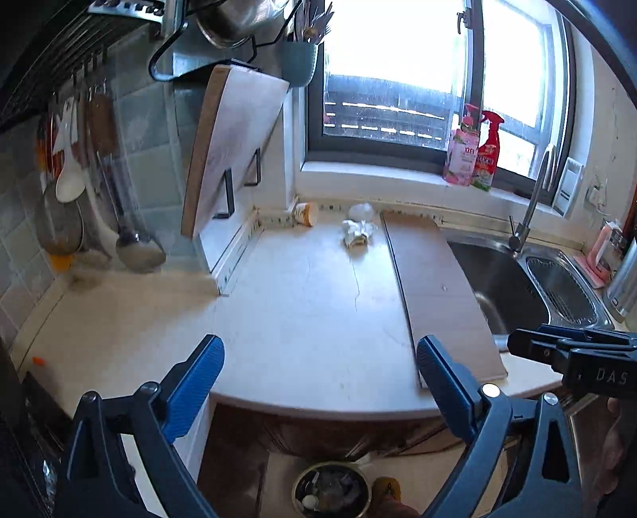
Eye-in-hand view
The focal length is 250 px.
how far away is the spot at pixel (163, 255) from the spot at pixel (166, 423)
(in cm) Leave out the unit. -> 40.1
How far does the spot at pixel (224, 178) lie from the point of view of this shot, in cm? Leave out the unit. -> 32.2
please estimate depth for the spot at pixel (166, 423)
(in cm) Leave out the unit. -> 6.0
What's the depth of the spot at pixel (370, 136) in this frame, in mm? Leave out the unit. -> 709
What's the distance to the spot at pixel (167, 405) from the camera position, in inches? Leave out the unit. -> 2.5
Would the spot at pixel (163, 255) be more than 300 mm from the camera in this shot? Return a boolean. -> true
